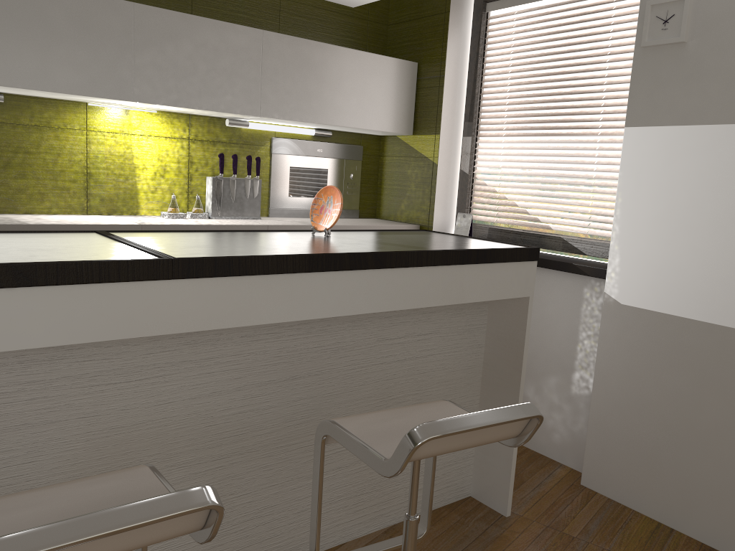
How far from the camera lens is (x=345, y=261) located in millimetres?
1921

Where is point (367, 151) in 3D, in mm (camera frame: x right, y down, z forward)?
(-2, -808, 4156)

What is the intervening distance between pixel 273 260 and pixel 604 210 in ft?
6.68

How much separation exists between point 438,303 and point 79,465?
3.97 feet

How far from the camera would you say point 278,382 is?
6.87 ft

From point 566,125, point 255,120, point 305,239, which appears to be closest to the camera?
point 305,239

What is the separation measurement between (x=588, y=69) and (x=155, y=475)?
112 inches

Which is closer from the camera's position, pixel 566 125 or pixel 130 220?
pixel 130 220

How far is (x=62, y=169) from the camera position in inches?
121

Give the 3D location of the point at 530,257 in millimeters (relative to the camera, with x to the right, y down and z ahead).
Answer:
(632, -68, 2464)

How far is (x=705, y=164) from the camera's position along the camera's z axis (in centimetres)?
247

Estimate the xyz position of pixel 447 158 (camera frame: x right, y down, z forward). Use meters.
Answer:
(0.48, -0.71, 3.84)

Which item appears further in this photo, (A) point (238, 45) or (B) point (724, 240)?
(A) point (238, 45)

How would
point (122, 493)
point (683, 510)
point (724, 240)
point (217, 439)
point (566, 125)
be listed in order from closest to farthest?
point (122, 493)
point (217, 439)
point (724, 240)
point (683, 510)
point (566, 125)

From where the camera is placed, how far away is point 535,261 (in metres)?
2.49

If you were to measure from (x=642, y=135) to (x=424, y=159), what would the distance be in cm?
146

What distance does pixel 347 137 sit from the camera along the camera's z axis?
13.3 ft

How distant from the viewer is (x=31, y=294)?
4.63 ft

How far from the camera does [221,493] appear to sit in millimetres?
2031

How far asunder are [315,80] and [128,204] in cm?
119

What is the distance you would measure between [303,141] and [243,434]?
7.29ft

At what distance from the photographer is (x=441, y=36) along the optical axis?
147 inches

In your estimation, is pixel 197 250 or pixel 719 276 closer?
pixel 197 250
